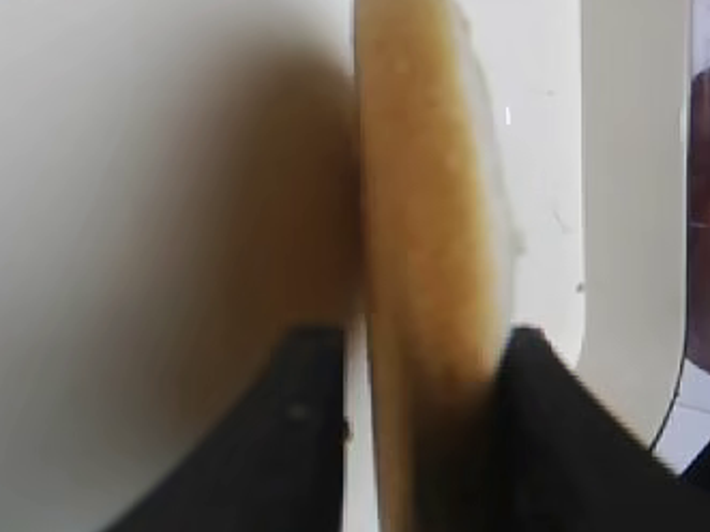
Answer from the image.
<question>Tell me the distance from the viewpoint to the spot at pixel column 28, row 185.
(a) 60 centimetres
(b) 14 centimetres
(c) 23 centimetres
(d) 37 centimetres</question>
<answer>b</answer>
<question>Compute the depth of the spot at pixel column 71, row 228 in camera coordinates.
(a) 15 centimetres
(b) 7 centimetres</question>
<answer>a</answer>
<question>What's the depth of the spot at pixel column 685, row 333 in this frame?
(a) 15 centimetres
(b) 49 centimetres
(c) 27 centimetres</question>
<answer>c</answer>
